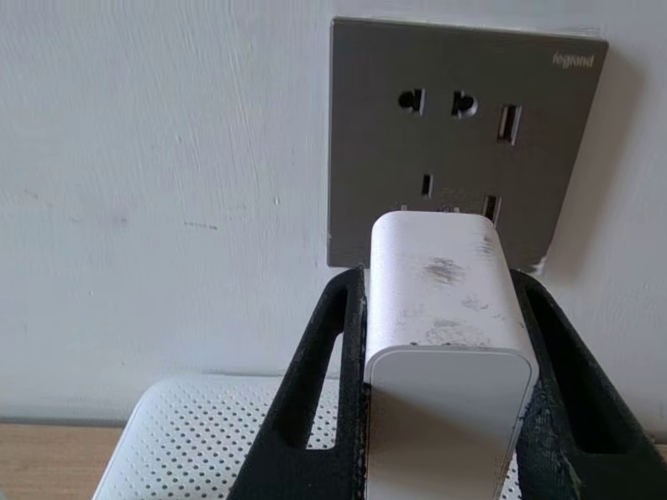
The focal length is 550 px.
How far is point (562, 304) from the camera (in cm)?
23.4
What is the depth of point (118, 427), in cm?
27.7
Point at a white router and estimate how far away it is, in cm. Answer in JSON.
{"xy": [167, 470], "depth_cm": 22.0}
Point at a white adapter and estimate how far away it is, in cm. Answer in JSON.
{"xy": [447, 369], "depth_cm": 8.5}
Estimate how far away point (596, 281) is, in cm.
22.5
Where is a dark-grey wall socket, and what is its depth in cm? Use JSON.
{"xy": [465, 126], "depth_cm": 17.6}
